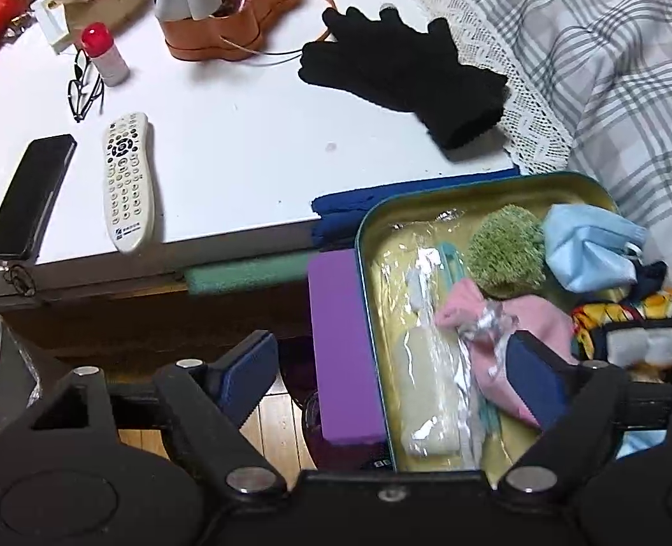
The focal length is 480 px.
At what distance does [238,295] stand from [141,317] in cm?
22.9

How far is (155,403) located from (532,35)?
454 millimetres

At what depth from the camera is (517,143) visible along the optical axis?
0.382 metres

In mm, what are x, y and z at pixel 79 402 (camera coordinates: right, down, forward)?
(-55, 28, 88)

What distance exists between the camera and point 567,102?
0.353 m

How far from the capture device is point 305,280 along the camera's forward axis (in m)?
0.433

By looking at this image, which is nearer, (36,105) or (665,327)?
(665,327)

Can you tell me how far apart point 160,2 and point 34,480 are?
1.545 feet

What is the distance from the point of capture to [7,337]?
448 mm

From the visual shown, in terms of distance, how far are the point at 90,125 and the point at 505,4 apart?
0.486 m

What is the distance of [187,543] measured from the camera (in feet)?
0.166

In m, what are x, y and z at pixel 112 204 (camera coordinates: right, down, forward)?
(-0.202, -0.056, 0.391)

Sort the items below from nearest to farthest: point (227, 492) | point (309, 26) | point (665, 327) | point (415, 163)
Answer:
point (227, 492) → point (665, 327) → point (415, 163) → point (309, 26)

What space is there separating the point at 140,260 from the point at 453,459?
322mm

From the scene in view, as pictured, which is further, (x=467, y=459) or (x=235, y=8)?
(x=235, y=8)

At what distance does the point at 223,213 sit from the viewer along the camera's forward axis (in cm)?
40.4

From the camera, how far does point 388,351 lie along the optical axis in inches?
11.79

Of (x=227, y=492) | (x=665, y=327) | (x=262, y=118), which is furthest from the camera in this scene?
(x=262, y=118)

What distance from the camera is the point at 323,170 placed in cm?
40.8

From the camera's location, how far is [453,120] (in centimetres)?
36.6

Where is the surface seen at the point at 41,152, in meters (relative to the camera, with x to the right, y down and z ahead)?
(-0.346, -0.128, 0.463)

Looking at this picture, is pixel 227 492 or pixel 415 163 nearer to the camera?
pixel 227 492

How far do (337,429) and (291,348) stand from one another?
30.6 cm
